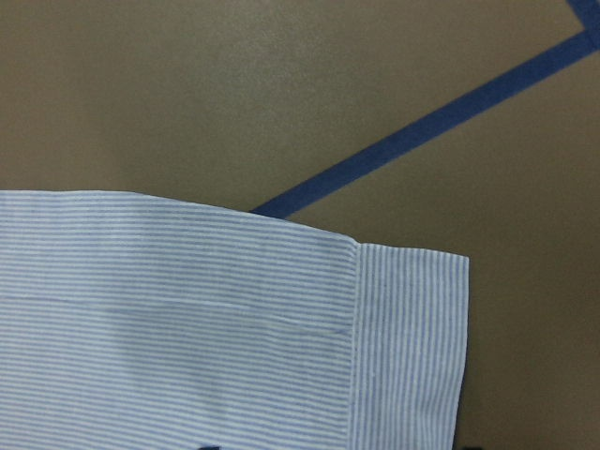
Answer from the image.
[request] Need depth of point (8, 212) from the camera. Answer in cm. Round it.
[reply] 21 centimeters
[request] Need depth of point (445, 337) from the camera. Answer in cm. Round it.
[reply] 17 centimeters
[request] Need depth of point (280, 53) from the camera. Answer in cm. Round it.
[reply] 19 centimeters
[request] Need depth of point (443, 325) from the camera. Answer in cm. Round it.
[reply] 17 centimeters
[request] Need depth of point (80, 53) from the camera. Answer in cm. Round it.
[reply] 21 centimeters
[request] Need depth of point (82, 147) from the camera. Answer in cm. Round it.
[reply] 21 centimeters
